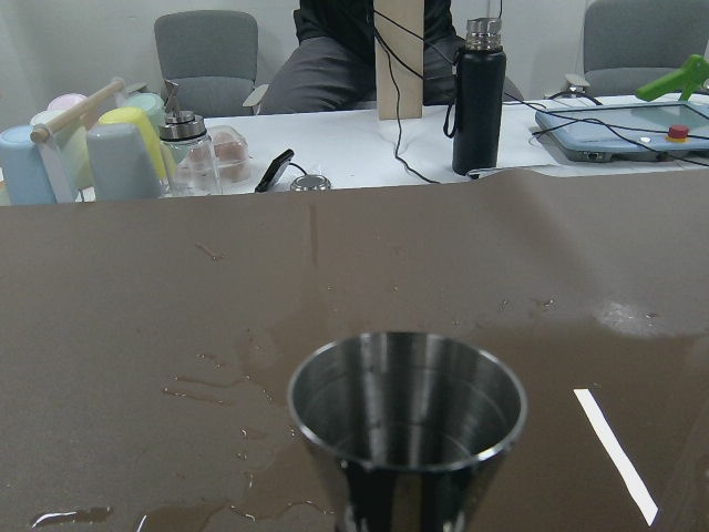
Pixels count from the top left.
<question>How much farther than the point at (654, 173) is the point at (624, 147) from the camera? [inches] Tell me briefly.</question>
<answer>Around 11.0 in, I think.</answer>
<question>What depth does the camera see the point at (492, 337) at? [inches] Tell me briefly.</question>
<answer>Roughly 13.2 in.</answer>
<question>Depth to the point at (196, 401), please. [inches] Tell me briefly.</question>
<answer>11.8 in from the camera.</answer>
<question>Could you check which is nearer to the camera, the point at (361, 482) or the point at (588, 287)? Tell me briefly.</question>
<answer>Closer: the point at (361, 482)</answer>
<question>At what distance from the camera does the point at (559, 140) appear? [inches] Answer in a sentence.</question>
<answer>It's 34.6 in away.</answer>
